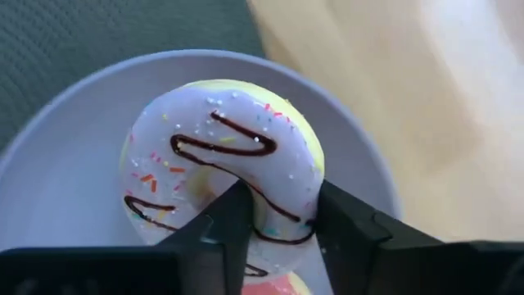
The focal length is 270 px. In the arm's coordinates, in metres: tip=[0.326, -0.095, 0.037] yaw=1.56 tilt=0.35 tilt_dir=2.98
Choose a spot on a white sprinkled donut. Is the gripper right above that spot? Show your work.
White sprinkled donut: pixel (282, 208)
Where the gripper would land: (285, 192)
Error right in the picture ≈ -0.004 m
Error up in the picture ≈ -0.001 m
Picture right, in the arm's axes = (cos(yaw), sin(yaw)) = (cos(1.56), sin(1.56)) = (0.011, 1.000)
Picture up, in the arm's axes = (-sin(yaw), cos(yaw)) = (-1.000, 0.011)
Move = error right * picture right + error up * picture up = -0.004 * (0.011, 1.000) + (-0.001) * (-1.000, 0.011) = (0.001, -0.004) m
Target = tip + move = (0.326, -0.095) + (0.001, -0.004) = (0.327, -0.099) m
Length of the move = sqrt(0.001^2 + (-0.004)^2) = 0.004 m
Lined up (within 0.02 m)? 0.004 < 0.02, so yes
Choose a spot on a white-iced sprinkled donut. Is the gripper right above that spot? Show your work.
White-iced sprinkled donut: pixel (221, 164)
Where the gripper would land: (285, 192)
Error right in the picture ≈ -0.023 m
Error up in the picture ≈ 0.014 m
Picture right, in the arm's axes = (cos(yaw), sin(yaw)) = (cos(1.56), sin(1.56)) = (0.011, 1.000)
Picture up, in the arm's axes = (-sin(yaw), cos(yaw)) = (-1.000, 0.011)
Move = error right * picture right + error up * picture up = -0.023 * (0.011, 1.000) + 0.014 * (-1.000, 0.011) = (-0.014, -0.023) m
Target = tip + move = (0.326, -0.095) + (-0.014, -0.023) = (0.312, -0.118) m
Length of the move = sqrt((-0.014)^2 + (-0.023)^2) = 0.027 m
Lined up (within 0.02 m)? 0.027 >= 0.02, so no
